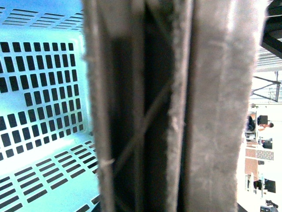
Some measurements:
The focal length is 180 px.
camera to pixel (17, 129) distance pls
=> Estimated at 27.2 cm.
